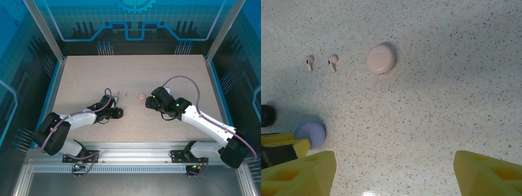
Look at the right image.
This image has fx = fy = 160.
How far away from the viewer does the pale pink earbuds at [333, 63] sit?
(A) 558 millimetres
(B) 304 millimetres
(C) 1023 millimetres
(B)
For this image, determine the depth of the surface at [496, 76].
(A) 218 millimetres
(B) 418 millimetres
(A)
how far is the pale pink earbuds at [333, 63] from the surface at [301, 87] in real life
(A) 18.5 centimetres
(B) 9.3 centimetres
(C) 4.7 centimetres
(B)
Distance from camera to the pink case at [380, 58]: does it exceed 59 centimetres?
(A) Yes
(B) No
(B)
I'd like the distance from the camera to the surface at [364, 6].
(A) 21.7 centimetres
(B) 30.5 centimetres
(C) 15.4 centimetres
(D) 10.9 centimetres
(B)
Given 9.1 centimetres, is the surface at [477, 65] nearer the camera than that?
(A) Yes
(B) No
(B)
